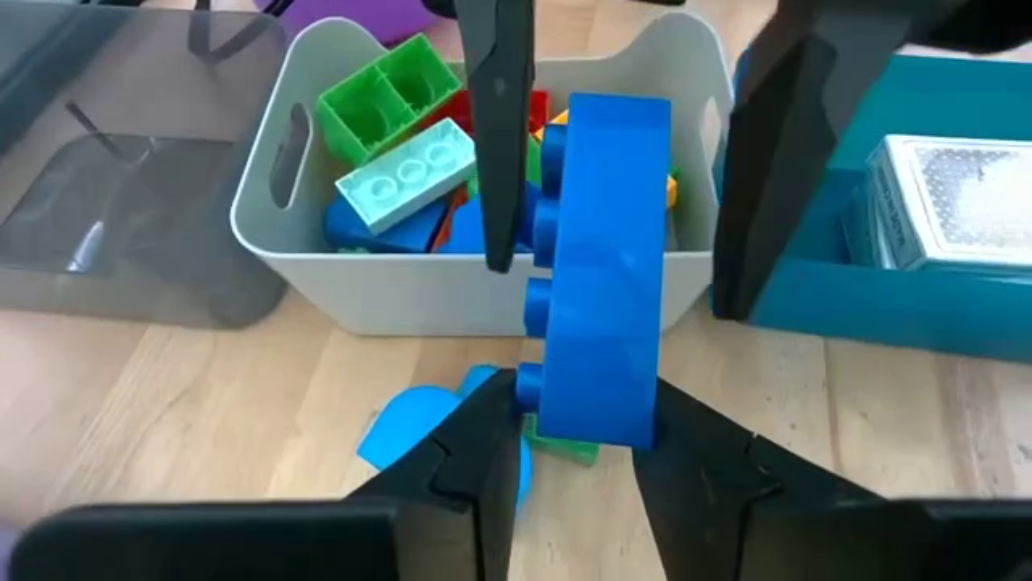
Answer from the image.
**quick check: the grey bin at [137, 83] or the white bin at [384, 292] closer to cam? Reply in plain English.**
Of the grey bin at [137, 83] and the white bin at [384, 292], nearest the camera position is the white bin.

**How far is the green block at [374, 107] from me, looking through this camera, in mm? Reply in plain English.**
The distance between the lens and the green block at [374, 107] is 248 millimeters.

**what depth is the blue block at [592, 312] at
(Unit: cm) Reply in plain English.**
The depth of the blue block at [592, 312] is 9.2 centimeters.

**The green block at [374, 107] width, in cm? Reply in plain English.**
The green block at [374, 107] is approximately 3.7 centimeters in width.

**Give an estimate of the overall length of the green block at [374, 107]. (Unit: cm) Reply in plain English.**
In the real world, the longest dimension of the green block at [374, 107] is about 6.7 centimeters.

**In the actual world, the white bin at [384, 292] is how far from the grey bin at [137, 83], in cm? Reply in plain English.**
The vector from the white bin at [384, 292] to the grey bin at [137, 83] has a length of 21.6 centimeters.

